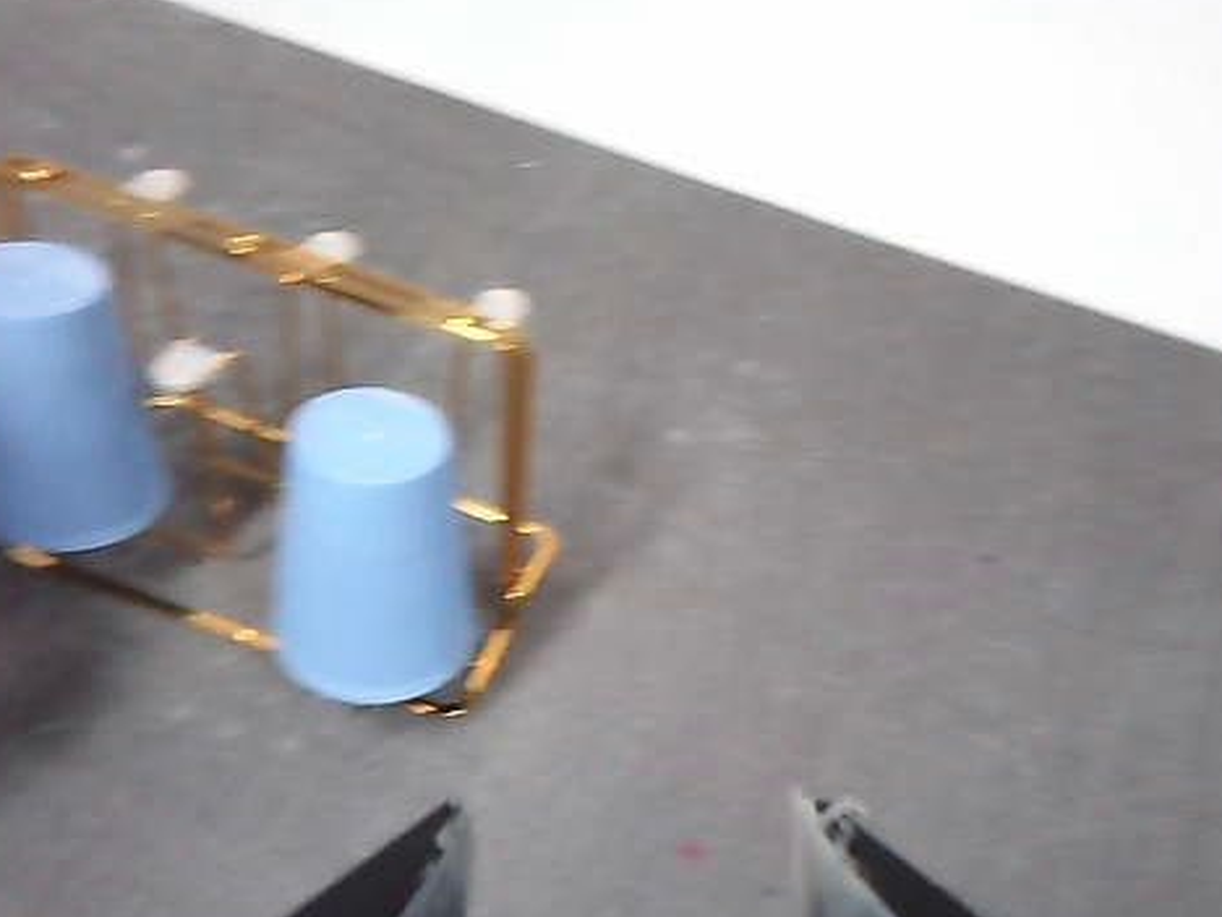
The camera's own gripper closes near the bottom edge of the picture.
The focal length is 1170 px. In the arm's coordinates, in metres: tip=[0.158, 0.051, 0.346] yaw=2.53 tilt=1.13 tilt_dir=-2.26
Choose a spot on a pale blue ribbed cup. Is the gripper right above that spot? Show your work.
Pale blue ribbed cup: pixel (63, 466)
Where the gripper would land: below the picture
Offset right in the picture ≈ -0.194 m
Offset up in the picture ≈ 0.293 m
Picture right, in the arm's axes = (cos(yaw), sin(yaw)) = (cos(2.53), sin(2.53)) = (-0.819, 0.574)
Picture up, in the arm's axes = (-sin(yaw), cos(yaw)) = (-0.574, -0.819)
Move = offset right × picture right + offset up × picture up = -0.194 × (-0.819, 0.574) + 0.293 × (-0.574, -0.819) = (-0.009, -0.351) m
New position = tip + move = (0.158, 0.051) + (-0.009, -0.351) = (0.149, -0.300) m
Length of the move = √((-0.009)² + (-0.351)²) = 0.351 m
Lined up (within 0.02 m)? 0.351 ≥ 0.02, so no
